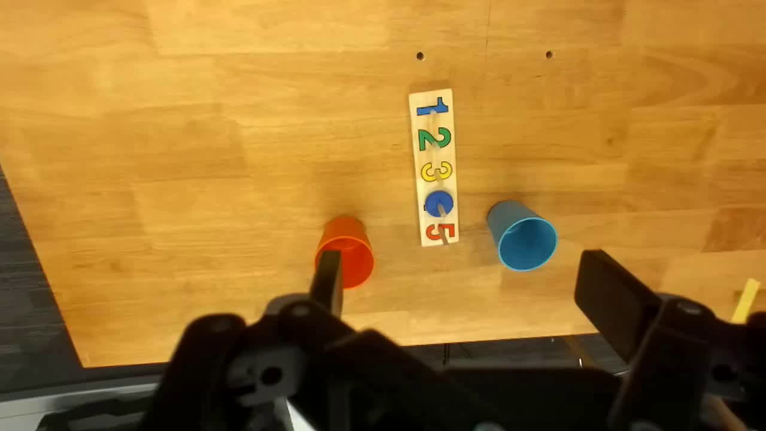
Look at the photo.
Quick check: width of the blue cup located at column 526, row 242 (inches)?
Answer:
Approx. 3.8 inches.
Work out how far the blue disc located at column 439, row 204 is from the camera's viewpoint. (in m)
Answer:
Approx. 0.604 meters.
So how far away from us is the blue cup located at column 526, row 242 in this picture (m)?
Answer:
Approx. 0.609 meters.
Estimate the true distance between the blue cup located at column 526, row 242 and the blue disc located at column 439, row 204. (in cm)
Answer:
Approx. 13.3 centimeters.
